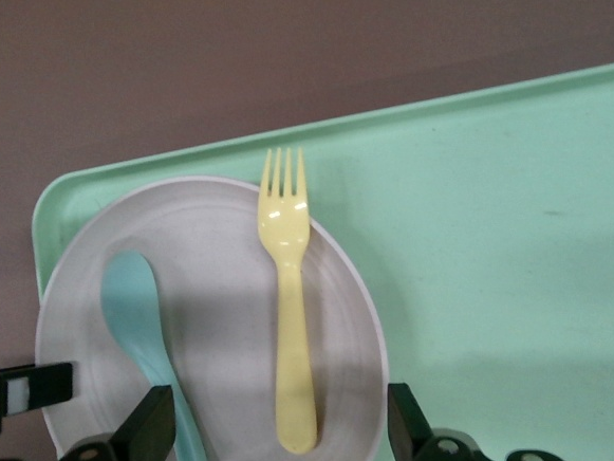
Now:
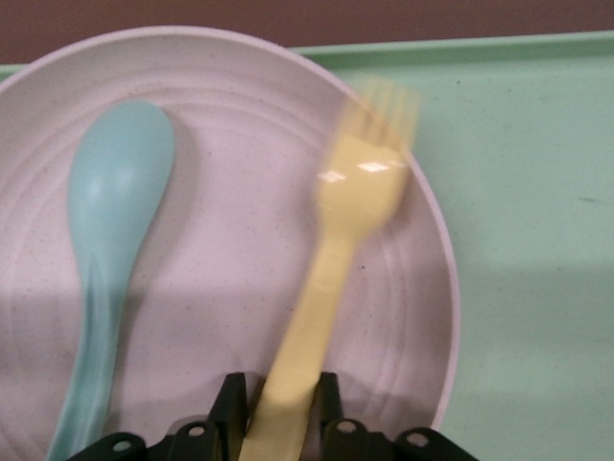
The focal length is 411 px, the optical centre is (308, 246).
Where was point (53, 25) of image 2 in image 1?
[138, 128]
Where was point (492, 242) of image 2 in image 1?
[472, 255]
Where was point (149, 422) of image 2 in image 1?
[228, 401]
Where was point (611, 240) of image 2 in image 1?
[575, 245]
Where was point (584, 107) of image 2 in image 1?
[544, 135]
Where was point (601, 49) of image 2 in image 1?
[552, 87]
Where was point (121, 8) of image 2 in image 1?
[180, 108]
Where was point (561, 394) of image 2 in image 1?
[540, 374]
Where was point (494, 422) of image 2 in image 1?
[483, 397]
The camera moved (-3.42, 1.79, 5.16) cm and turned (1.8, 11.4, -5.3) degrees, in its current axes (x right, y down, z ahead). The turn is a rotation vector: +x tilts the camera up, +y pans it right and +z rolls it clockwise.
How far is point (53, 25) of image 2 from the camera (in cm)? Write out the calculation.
In image 1: (138, 128)
Lens distortion: small
Corrected for the turn = (138, 128) rotated by (-1.8, -11.4, 5.3) degrees = (47, 109)
Shift in y = 109 - 25 = 84 px
Pixels from centre = 109 - 246 = -137 px
Depth = (focal length * move down - pixels from centre * move ahead) / shift = (411 * 1.79 - (-137) * 5.16) / 84 = (735.69 - (-706.92)) / 84 = 1442.61 / 84 = 17.2 cm
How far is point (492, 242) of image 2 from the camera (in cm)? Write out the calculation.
In image 1: (472, 255)
Lens distortion: small
Corrected for the turn = (472, 255) rotated by (-1.8, -11.4, 5.3) degrees = (381, 278)
Shift in x = 381 - 492 = -111 px
Pixels from centre = 381 - 308 = 73 px
Depth = (focal length * move right - pixels from centre * move ahead) / shift = (411 * (-3.42) - 73 * 5.16) / (-111) = (-1405.62 - 376.68) / (-111) = -1782.3 / (-111) = 16.1 cm
